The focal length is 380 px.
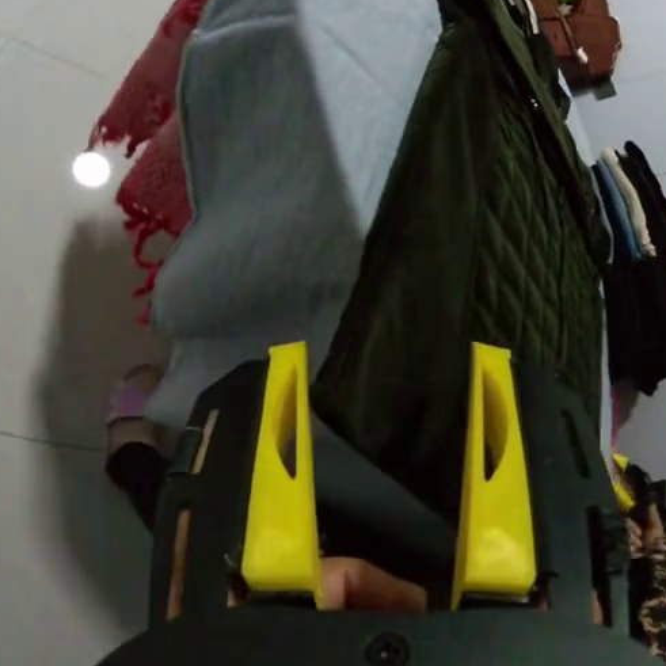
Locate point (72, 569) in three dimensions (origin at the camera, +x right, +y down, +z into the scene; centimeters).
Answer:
(-68.5, 57.2, 73.1)

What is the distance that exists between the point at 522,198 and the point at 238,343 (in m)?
0.33

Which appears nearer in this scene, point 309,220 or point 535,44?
point 309,220

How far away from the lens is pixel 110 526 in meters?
0.83

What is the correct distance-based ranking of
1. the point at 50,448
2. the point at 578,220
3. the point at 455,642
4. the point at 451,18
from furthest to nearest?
the point at 50,448 → the point at 578,220 → the point at 451,18 → the point at 455,642

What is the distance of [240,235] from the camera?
276 mm

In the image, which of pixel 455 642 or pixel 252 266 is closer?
pixel 455 642

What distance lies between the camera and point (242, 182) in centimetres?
27.5

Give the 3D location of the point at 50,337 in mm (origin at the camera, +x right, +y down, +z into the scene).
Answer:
(-713, -1, 824)

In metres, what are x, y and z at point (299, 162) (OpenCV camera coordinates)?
(-0.024, -0.110, 0.234)

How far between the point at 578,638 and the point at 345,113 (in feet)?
0.87

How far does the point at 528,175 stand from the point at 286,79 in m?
0.31

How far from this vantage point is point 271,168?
0.825 ft

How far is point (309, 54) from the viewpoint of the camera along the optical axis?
0.21 metres

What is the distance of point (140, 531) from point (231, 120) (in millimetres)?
1040

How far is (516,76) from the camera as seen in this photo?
0.40m

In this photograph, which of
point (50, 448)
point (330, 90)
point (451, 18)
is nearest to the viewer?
point (330, 90)

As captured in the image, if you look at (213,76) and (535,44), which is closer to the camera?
(213,76)

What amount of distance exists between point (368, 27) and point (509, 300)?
0.911 ft

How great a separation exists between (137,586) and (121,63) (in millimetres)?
1543

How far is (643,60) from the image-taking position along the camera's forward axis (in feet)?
3.96

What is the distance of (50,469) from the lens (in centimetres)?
76.5

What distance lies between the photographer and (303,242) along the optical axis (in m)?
0.25
